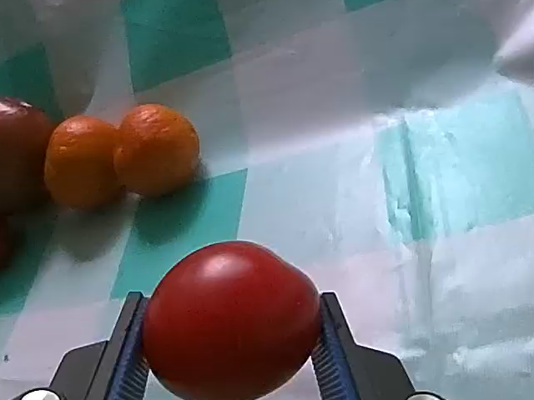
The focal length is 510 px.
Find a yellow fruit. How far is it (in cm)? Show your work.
Pixel: (153, 138)
Endpoints: (156, 104), (156, 196)
Apparent span = 196 - 104 = 92 px
Real span ≈ 3.9 cm
Distance = focal length * real span / apparent span = 510 * 3.9 / 92 = 21.6 cm
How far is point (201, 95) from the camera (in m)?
0.240
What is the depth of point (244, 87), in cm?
22.9
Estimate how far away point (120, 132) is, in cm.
21.9
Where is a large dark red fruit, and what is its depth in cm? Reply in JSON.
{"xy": [233, 319], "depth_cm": 9.7}
